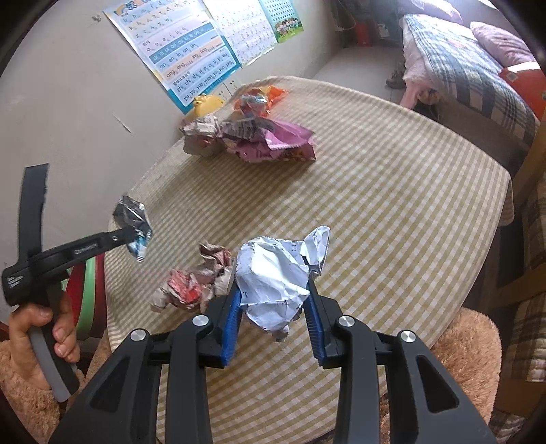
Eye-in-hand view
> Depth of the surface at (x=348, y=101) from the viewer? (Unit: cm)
27.1 centimeters
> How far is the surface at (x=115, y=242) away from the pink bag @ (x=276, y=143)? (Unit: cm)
19.9 centimeters
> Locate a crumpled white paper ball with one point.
(x=276, y=273)
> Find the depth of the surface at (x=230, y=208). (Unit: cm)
24.7 centimeters
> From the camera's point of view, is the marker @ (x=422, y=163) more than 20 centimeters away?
I can't tell, because I don't see any marker.
